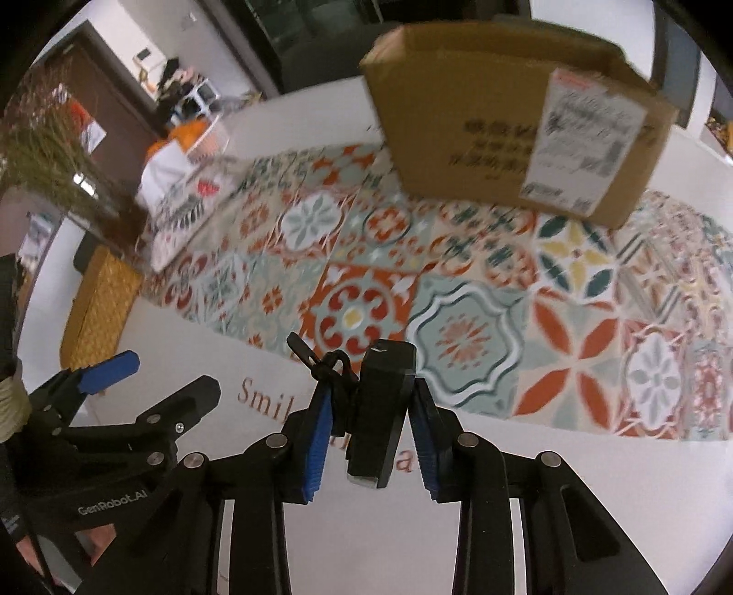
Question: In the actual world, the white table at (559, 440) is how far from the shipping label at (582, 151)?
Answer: approximately 21.3 cm

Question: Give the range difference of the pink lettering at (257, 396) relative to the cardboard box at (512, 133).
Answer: approximately 8.4 cm

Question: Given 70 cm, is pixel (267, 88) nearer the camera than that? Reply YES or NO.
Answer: NO

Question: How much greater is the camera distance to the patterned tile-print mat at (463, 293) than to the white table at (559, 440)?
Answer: approximately 6.4 cm

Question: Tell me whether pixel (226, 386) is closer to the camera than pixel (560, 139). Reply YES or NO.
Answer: NO

